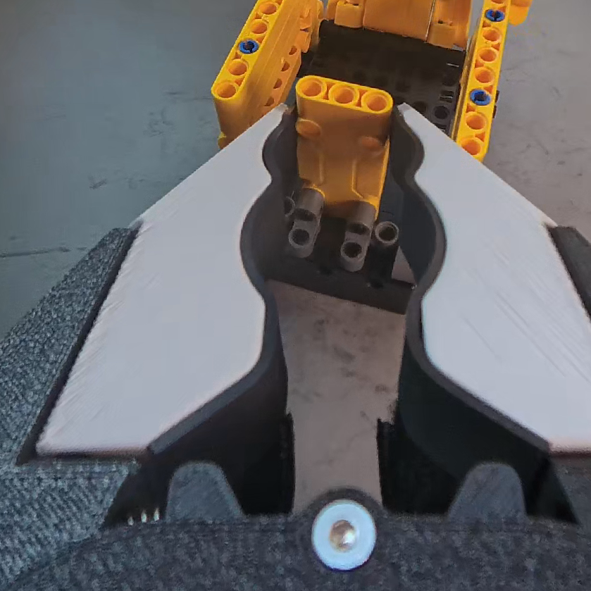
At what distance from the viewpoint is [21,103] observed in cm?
23.2

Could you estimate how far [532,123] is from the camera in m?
0.215

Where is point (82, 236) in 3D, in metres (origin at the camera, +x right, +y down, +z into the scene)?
(-0.074, -0.024, 0.210)

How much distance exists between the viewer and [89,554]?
0.192 feet

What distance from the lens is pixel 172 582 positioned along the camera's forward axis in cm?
5.7

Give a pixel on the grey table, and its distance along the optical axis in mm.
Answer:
[25, 76], 236 mm

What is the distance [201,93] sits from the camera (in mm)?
229

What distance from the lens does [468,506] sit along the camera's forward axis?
62 millimetres

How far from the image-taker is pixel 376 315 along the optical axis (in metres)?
0.194

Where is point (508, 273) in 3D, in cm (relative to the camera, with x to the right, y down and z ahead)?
(3.2, -0.4, 8.4)

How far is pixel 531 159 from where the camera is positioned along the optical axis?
21.0cm
